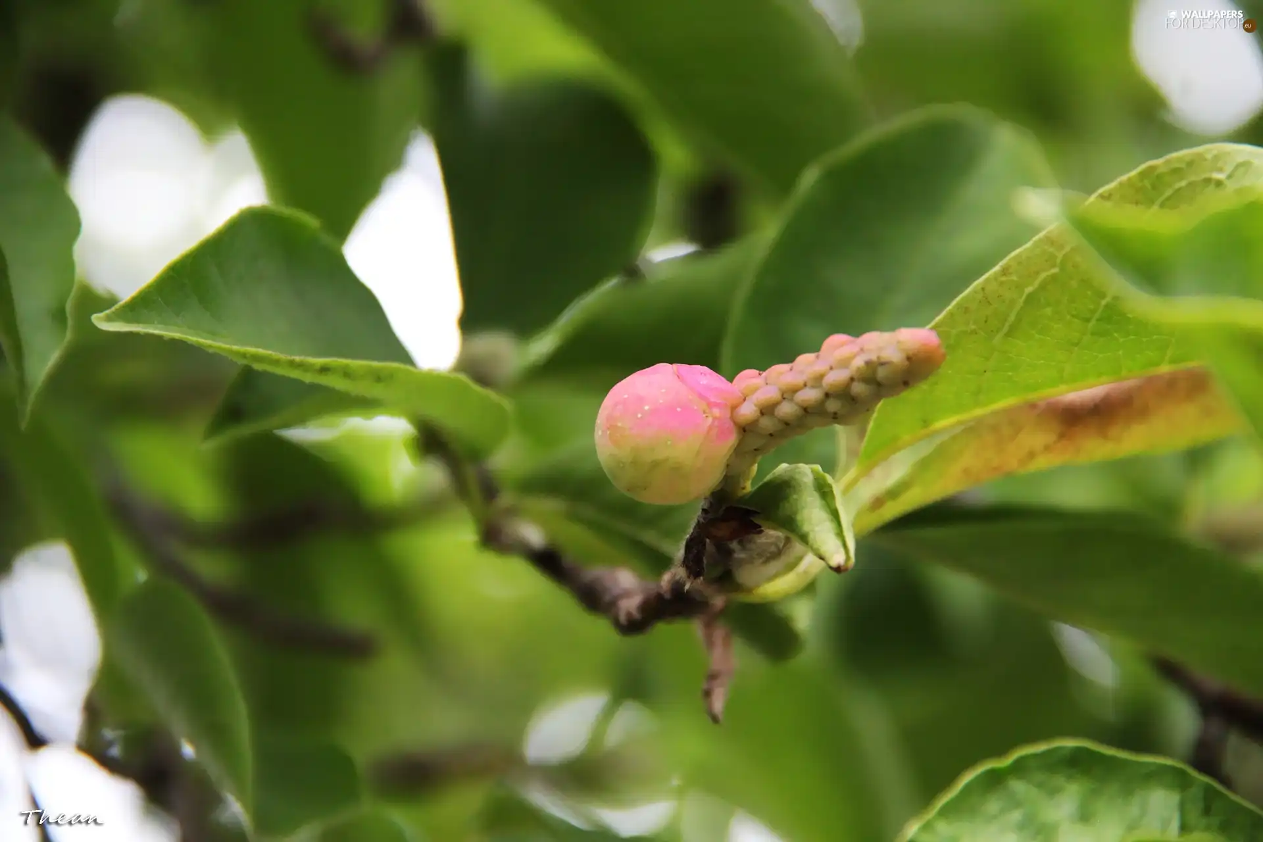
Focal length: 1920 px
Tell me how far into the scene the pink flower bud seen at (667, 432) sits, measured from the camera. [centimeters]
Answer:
24.1
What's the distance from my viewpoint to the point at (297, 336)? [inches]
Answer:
11.5
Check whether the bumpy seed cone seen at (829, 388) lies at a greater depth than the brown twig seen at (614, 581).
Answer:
no
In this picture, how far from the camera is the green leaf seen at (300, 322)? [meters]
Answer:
0.295
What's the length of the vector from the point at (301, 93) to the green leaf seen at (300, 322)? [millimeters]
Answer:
179
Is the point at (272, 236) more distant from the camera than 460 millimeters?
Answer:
no
